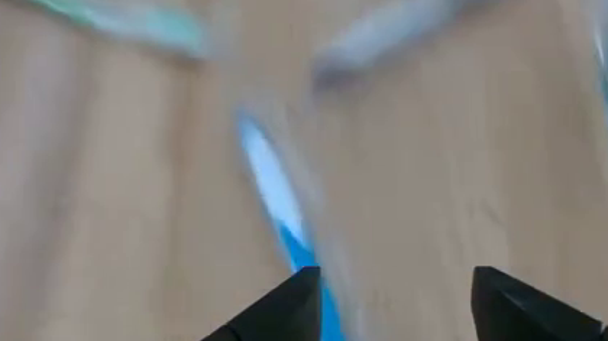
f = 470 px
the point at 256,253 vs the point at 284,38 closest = the point at 256,253
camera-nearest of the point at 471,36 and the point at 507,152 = the point at 507,152
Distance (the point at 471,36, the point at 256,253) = 14.9 cm
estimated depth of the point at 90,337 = 18.5 cm
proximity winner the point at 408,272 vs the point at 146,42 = the point at 408,272
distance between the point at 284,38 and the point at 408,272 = 13.3 cm
